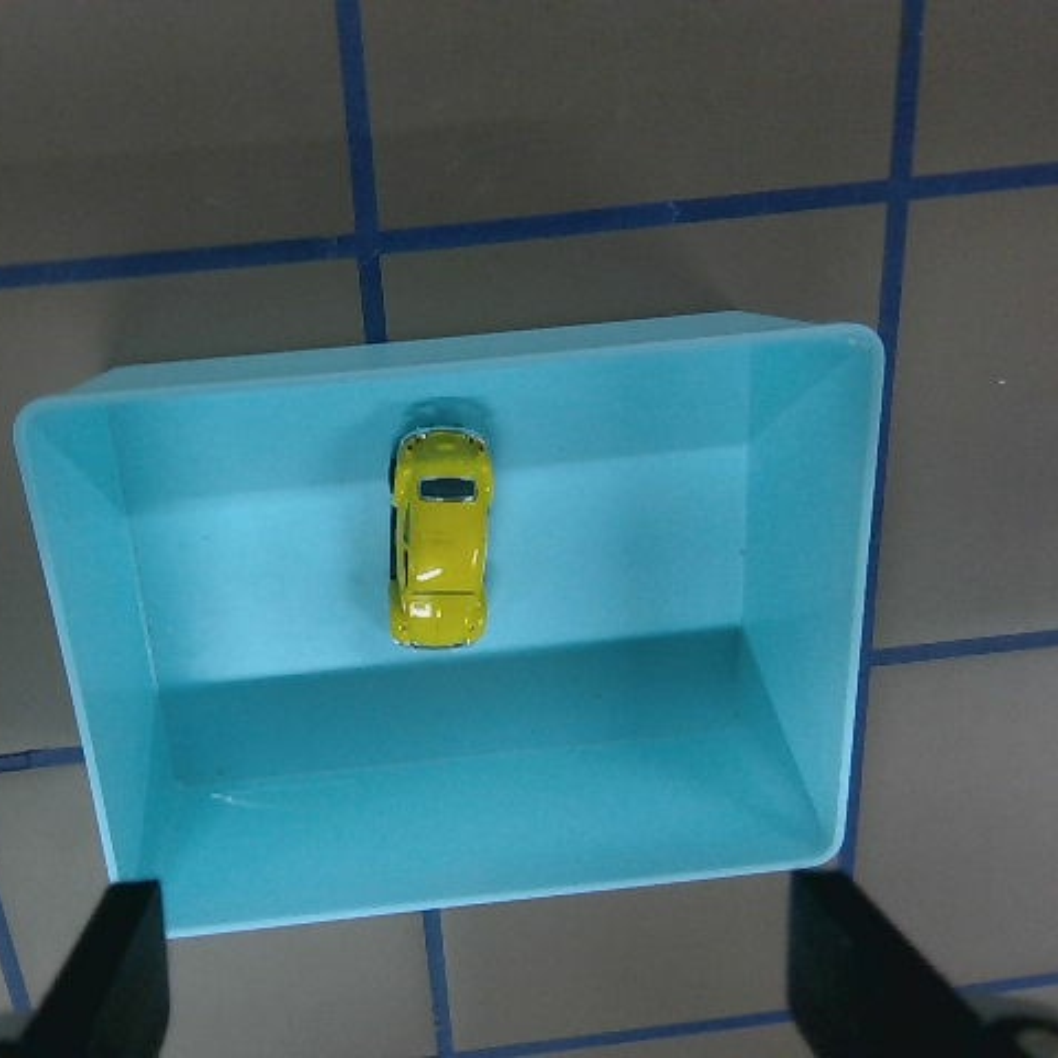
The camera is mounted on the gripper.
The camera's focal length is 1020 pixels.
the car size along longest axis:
105 mm
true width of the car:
44 mm
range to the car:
459 mm
